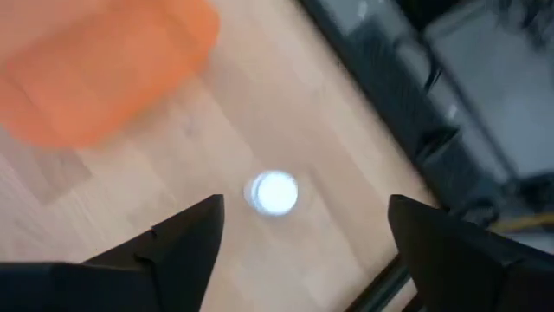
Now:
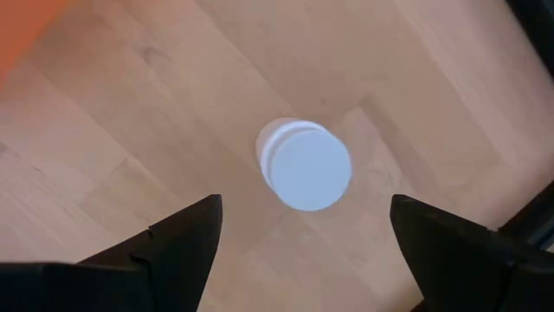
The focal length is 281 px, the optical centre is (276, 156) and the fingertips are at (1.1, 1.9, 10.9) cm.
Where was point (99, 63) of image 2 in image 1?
[161, 136]
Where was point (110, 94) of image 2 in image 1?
[163, 152]
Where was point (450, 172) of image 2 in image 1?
[360, 216]
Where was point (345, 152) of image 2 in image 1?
[296, 195]
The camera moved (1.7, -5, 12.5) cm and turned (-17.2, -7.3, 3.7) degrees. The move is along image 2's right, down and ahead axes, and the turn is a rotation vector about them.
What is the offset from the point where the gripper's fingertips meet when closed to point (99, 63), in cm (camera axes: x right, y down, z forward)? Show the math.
Same point in image 1: (161, 136)
Lens distortion: small
Corrected for the turn = (161, 136) rotated by (17.2, 7.3, -3.7) degrees = (191, 56)
Shift in x = 191 − 99 = 92 px
Pixels from centre = 191 − 276 = -85 px
Depth = (focal length × move right − pixels from centre × move ahead) ÷ shift = (281 × 1.7 − (-85) × 12.5) ÷ 92 = (477.7 − (-1062.5)) ÷ 92 = 1540.2 ÷ 92 = 16.7 cm
Right of the camera = (x − centre x) × depth ÷ focal length = (99 − 276) × 16.7 ÷ 281 = -10.5 cm
Down from the camera = (y − centre y) × depth ÷ focal length = (63 − 156) × 16.7 ÷ 281 = -5.5 cm
From the fingertips = (right, down, depth) − fingertips = (-10.5, -5.5, 16.7) − (1.1, 1.9, 10.9) = (-11.6, -7.4, 5.8) cm
Between the fingers? no
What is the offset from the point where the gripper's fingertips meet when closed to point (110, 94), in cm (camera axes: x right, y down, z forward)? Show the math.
Same point in image 1: (163, 152)
Lens distortion: small
Corrected for the turn = (163, 152) rotated by (17.2, 7.3, -3.7) degrees = (196, 73)
Shift in x = 196 − 110 = 86 px
Pixels from centre = 196 − 276 = -80 px
Depth = (focal length × move right − pixels from centre × move ahead) ÷ shift = (281 × 1.7 − (-80) × 12.5) ÷ 86 = (477.7 − (-1000)) ÷ 86 = 1477.7 ÷ 86 = 17.2 cm
Right of the camera ≈ -10.3 cm
Down from the camera ≈ -3.9 cm
From the fingertips = (right, down, depth) − fingertips = (-10.3, -3.9, 17.2) − (1.1, 1.9, 10.9) = (-11.4, -5.8, 6.3) cm
Between the fingers? no
